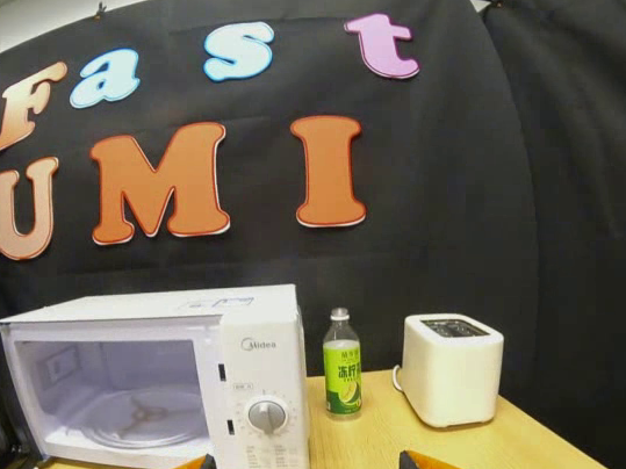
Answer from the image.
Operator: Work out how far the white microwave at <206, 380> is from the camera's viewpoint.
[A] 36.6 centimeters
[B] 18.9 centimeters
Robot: A
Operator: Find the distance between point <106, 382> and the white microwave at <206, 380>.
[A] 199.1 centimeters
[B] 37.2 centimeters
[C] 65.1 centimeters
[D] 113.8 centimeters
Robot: B
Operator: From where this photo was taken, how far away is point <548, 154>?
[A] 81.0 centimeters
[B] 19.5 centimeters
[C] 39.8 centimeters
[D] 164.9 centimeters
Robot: A
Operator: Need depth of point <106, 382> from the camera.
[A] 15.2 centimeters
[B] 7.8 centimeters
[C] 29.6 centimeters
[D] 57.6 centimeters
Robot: D
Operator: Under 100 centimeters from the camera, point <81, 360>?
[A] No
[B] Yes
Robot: B
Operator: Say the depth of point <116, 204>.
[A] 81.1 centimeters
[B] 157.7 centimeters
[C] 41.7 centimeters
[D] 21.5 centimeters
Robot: A
